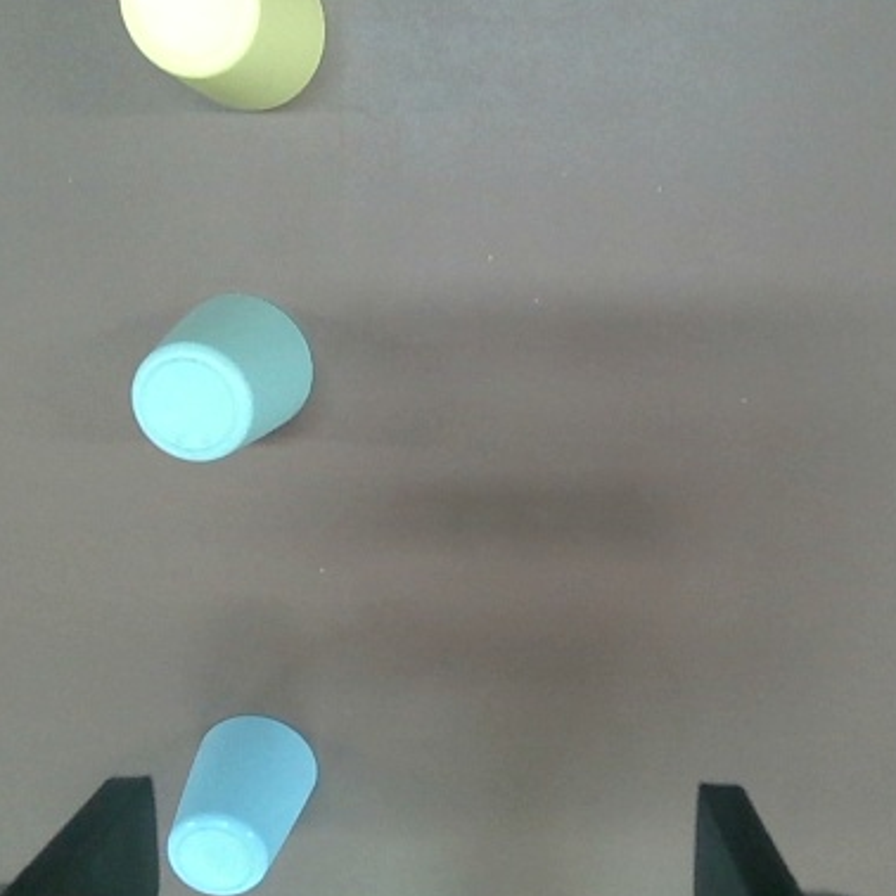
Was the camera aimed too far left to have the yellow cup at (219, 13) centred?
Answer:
no
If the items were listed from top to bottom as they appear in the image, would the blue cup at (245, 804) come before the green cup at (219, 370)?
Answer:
no
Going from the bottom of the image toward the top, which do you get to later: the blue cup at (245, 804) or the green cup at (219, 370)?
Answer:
the green cup
